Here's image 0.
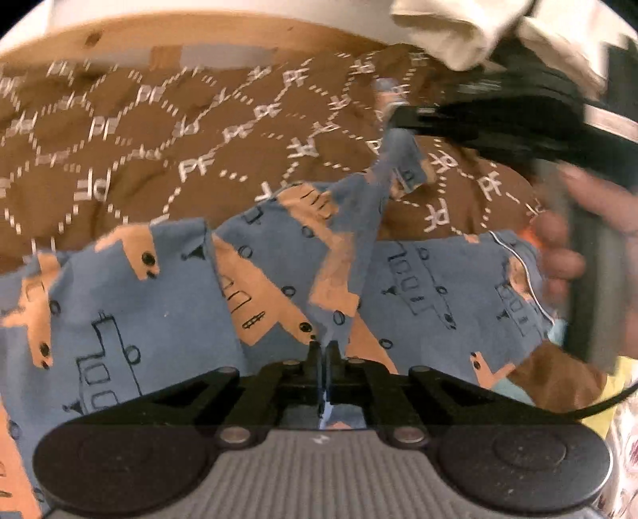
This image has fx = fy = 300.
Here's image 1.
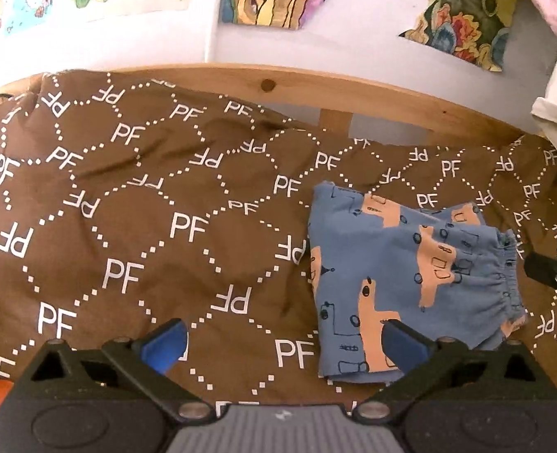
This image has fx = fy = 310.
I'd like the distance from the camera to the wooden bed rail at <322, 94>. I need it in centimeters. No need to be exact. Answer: 42 cm from the camera.
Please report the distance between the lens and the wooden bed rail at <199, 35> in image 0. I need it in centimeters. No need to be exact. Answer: The wooden bed rail at <199, 35> in image 0 sits about 28 cm away.
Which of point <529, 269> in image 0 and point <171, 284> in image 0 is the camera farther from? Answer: Point <529, 269> in image 0 sits farther back.
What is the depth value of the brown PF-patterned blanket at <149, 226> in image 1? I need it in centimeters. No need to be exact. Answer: Approximately 25 cm.
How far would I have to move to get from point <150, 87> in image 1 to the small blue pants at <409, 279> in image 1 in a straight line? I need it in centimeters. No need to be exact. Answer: They're about 36 cm apart.
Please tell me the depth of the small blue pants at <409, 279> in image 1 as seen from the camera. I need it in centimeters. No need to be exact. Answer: Depth: 24 cm.
